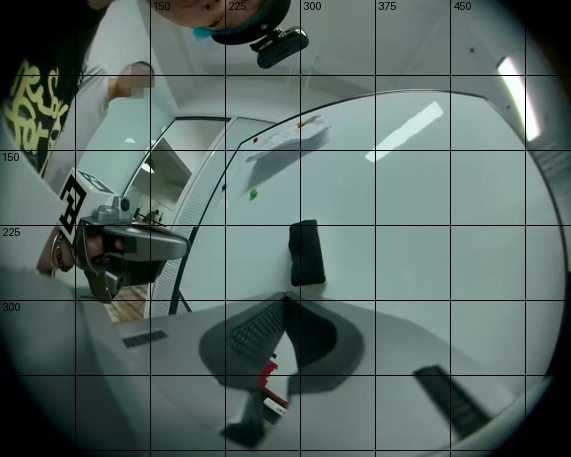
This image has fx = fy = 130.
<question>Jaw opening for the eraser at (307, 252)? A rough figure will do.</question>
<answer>About 0.05 meters.</answer>
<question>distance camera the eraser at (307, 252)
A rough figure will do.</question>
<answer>About 0.21 meters.</answer>
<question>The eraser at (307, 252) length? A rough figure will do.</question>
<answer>About 0.11 meters.</answer>
